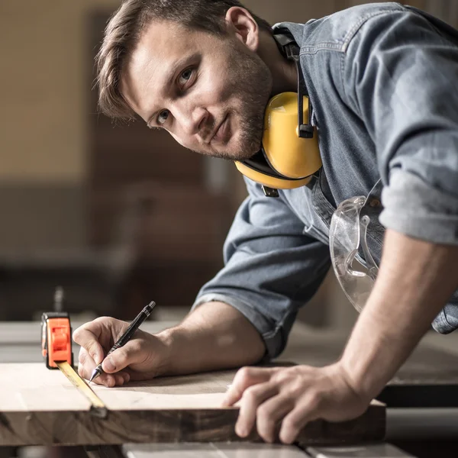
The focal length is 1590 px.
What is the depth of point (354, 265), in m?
2.060
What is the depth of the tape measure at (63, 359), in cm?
205.7
